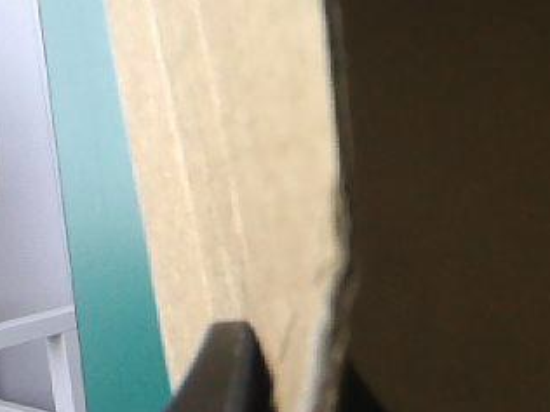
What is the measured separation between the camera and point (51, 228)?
8.315 ft

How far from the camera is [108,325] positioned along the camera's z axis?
0.595 meters

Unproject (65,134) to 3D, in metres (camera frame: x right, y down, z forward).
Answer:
(-0.149, -0.051, 0.607)

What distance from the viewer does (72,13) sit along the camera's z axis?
57.3 cm

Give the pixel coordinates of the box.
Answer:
(201, 37)

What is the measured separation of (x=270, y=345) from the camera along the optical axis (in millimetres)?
104

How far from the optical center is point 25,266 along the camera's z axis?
2.679m

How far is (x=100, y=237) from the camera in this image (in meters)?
0.587

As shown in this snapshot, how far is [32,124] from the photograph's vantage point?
2552 millimetres

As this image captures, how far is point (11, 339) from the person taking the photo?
1.976 m

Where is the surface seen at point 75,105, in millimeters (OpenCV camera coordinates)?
(-138, -70, 589)
